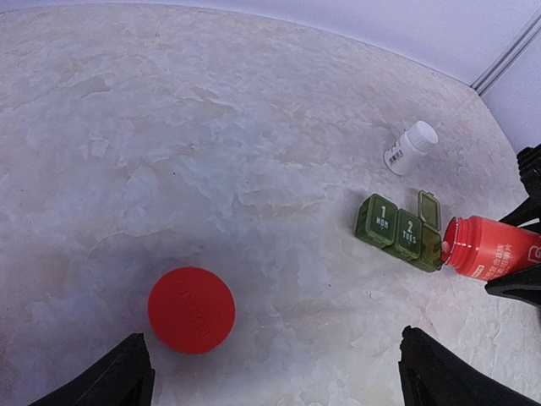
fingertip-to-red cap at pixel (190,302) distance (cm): 8
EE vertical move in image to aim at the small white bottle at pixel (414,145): up
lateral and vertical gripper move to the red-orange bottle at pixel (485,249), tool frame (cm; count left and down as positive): (-16, 3)
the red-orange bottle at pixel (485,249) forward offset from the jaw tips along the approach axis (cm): 9
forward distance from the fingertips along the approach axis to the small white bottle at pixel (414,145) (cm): 20
